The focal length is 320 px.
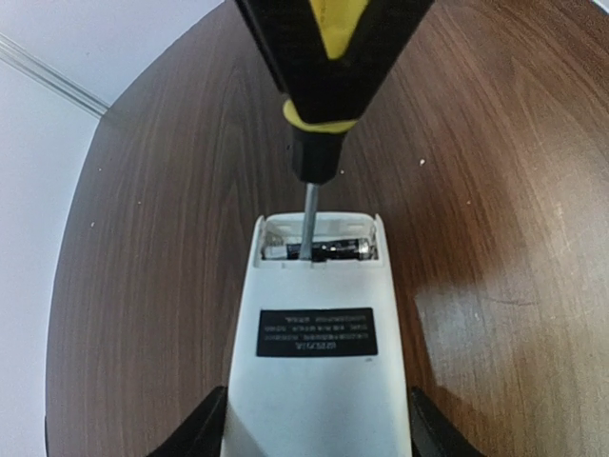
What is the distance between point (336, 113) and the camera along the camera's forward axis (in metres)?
0.070

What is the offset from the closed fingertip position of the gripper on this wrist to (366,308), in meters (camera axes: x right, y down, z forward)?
(0.017, -0.030, 0.009)

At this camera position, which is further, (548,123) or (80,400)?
(80,400)

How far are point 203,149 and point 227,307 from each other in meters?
0.140

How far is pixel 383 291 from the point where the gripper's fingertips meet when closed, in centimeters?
4.4

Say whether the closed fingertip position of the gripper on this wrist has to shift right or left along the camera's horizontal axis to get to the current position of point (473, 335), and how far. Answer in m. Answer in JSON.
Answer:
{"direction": "right", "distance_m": 0.060}

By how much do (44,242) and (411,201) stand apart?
579 millimetres

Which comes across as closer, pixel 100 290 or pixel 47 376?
pixel 100 290

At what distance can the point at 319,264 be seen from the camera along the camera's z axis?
0.118 meters

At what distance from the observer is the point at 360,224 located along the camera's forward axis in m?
0.134

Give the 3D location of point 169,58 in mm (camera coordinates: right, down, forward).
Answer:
(-229, -287, 425)

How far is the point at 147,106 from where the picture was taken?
15.34 inches

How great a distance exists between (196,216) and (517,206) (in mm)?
200

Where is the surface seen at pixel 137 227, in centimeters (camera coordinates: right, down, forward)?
(-16.4, -1.0, 27.0)

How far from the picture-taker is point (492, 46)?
0.140 m

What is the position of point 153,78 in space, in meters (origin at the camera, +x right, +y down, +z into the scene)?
(-0.254, -0.255, 0.428)

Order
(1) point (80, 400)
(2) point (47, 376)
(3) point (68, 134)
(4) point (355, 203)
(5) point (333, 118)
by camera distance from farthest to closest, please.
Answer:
(3) point (68, 134), (2) point (47, 376), (1) point (80, 400), (4) point (355, 203), (5) point (333, 118)

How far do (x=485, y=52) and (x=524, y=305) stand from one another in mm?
136

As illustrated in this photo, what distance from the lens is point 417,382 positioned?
0.112m

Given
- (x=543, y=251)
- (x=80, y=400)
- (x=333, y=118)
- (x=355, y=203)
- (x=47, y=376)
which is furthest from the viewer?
(x=47, y=376)

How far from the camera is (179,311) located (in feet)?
0.650

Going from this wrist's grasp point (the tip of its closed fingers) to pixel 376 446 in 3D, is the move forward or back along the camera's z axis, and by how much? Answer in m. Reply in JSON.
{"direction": "back", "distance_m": 0.022}

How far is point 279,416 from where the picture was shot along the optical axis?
0.257 feet

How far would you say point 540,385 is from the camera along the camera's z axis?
0.087 metres

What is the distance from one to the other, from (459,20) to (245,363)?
8.64 inches

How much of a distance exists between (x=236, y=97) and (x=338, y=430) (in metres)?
0.257

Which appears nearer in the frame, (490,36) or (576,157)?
(576,157)
